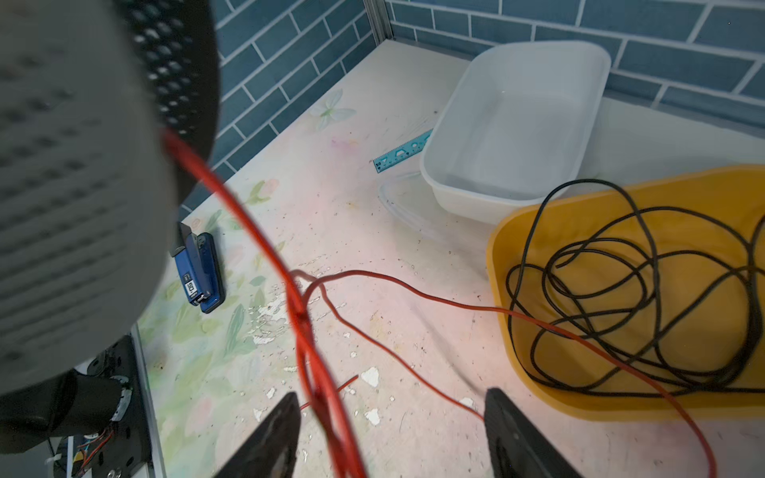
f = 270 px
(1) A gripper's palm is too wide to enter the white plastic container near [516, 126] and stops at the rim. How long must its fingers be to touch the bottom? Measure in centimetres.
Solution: 6.4 centimetres
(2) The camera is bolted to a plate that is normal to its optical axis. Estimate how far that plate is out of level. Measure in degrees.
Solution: 36 deg
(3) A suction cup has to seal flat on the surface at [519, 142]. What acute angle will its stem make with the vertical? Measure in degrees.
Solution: 2 deg
